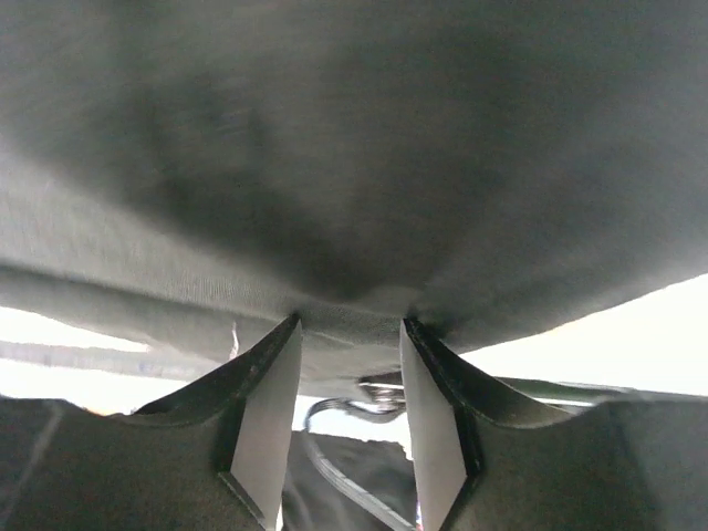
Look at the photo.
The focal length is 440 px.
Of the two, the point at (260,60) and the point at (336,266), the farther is the point at (336,266).
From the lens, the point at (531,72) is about 6.9 cm away.
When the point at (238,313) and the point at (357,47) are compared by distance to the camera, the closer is the point at (357,47).
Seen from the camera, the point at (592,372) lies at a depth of 18.1 cm.
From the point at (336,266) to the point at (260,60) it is 6.4 cm.
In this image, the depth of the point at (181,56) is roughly 7.5 cm.
